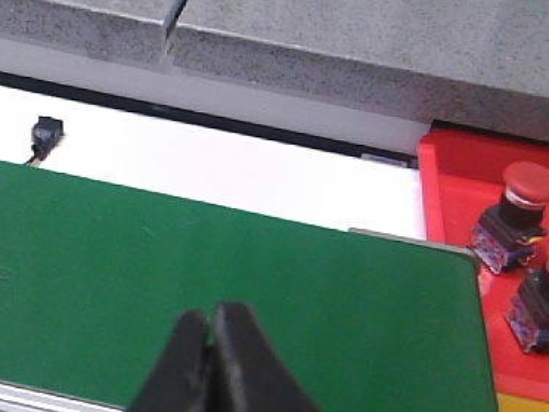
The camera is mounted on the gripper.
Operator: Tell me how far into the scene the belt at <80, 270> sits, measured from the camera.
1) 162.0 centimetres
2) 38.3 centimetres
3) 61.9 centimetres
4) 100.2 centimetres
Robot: 2
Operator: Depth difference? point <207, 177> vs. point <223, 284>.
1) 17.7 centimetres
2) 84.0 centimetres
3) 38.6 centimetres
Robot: 1
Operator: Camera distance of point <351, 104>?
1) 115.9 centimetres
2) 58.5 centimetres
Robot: 2
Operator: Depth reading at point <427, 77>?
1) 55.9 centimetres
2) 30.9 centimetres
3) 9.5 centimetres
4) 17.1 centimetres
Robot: 1
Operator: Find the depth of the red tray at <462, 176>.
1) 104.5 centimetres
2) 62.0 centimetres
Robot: 2
